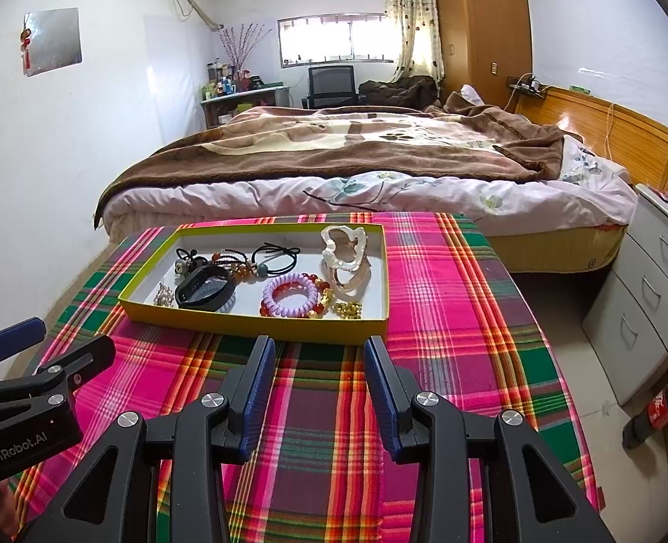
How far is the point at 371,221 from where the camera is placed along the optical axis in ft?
1.34

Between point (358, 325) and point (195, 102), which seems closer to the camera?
point (358, 325)

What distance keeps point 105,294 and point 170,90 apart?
2.18 meters

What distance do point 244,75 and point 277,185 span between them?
7.856 ft

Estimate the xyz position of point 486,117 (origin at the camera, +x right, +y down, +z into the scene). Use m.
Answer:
(0.879, -0.864, 1.306)

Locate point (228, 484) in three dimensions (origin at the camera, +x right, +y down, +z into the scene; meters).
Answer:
(-0.068, 0.142, 0.144)

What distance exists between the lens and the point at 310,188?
2.182 feet

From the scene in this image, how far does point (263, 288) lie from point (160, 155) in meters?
0.82

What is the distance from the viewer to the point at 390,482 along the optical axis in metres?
0.15

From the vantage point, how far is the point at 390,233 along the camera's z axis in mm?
381

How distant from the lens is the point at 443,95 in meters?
2.15

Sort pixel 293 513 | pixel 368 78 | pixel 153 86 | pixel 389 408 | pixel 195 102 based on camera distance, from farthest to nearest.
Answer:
pixel 368 78 → pixel 195 102 → pixel 153 86 → pixel 293 513 → pixel 389 408

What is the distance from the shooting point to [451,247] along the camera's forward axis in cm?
34.9

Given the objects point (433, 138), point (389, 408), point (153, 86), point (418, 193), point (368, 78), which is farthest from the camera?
point (368, 78)

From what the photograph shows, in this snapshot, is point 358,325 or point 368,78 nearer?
point 358,325

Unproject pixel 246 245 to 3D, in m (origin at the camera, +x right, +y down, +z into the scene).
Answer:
(-0.112, -0.034, 0.361)

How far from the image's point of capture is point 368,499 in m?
0.14

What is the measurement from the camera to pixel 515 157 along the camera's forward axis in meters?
0.87

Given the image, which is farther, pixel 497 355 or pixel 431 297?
pixel 431 297

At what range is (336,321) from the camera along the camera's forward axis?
21.8 centimetres

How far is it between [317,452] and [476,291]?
223mm

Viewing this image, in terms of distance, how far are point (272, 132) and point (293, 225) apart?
83.1cm

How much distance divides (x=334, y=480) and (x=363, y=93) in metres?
2.65
